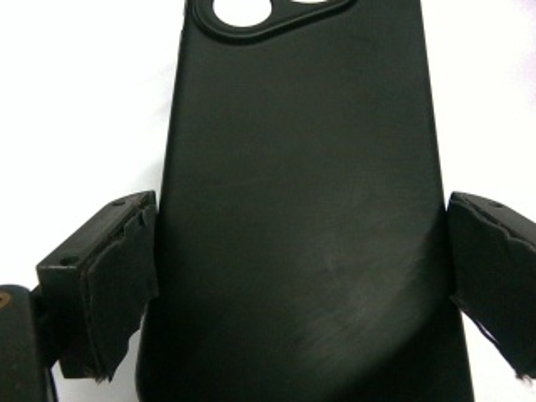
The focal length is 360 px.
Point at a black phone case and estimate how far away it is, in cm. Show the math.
Location: (302, 314)
Endpoints: (161, 201), (443, 201)
Size in the image = 443 − 161 = 282 px
Physical size ≈ 6.7 cm
Distance from the camera = focal length × physical size / size in the image = 360 × 6.7 / 282 = 8.6 cm
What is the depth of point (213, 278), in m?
0.080
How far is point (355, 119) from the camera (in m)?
0.092
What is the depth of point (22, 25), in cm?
20.8
